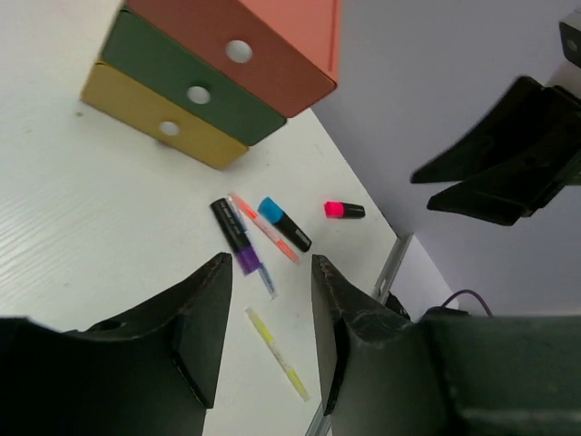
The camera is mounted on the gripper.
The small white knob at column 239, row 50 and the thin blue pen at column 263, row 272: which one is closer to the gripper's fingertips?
small white knob

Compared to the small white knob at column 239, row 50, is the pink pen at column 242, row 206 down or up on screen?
down

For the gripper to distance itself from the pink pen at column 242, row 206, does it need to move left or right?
right

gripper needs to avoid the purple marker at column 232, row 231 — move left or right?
right

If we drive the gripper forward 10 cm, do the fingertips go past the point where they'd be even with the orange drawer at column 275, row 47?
Nope

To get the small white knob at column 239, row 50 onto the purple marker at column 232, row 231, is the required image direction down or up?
down

